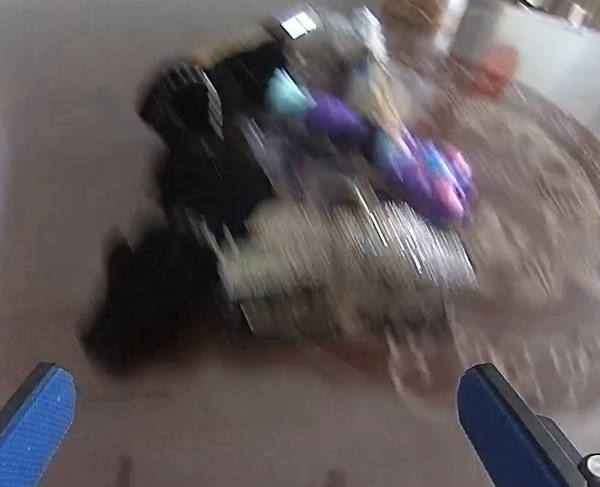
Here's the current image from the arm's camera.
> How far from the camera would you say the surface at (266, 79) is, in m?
0.240
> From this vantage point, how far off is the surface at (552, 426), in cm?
7.9
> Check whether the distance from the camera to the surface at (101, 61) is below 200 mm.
no
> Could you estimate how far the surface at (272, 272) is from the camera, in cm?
16.2
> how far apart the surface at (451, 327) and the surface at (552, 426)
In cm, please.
12.5
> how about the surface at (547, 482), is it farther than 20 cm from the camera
no
